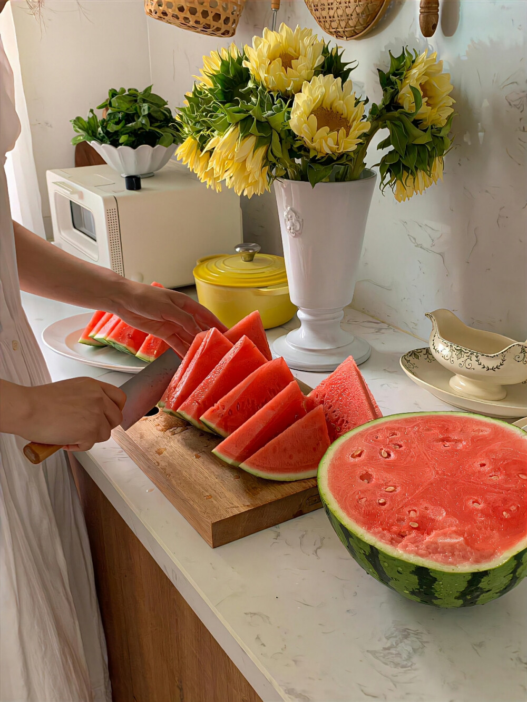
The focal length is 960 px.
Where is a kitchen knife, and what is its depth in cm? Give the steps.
Pixel: (135, 398)
Edge pixels: (31, 462), (180, 362)
Apparent size = √((180 − 31)² + (462 − 362)²) = 179 px
Real size ≈ 25.6 cm
Distance from the camera = focal length × real size / apparent size = 960 × 25.6 / 179 = 137.3 cm
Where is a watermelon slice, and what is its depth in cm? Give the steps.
Pixel: (263, 426)
Edge pixels: (222, 460), (301, 394)
Apparent size = √((301 − 222)² + (460 − 394)²) = 103 px
Real size ≈ 13.5 cm
Distance from the camera = focal length × real size / apparent size = 960 × 13.5 / 103 = 125.8 cm
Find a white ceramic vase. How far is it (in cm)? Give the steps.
Pixel: (322, 267)
Edge pixels: (318, 370), (326, 183)
Apparent size = √((326 − 318)² + (370 − 183)²) = 187 px
Real size ≈ 29.4 cm
Distance from the camera = focal length × real size / apparent size = 960 × 29.4 / 187 = 150.9 cm
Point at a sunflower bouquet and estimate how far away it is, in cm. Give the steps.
Pixel: (313, 117)
Edge pixels: (178, 113), (450, 121)
Apparent size = √((450 − 178)² + (121 − 113)²) = 272 px
Real size ≈ 39.6 cm
Distance from the camera = focal length × real size / apparent size = 960 × 39.6 / 272 = 139.8 cm
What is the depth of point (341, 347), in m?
1.571
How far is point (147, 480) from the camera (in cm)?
128.6
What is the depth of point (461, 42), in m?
1.430
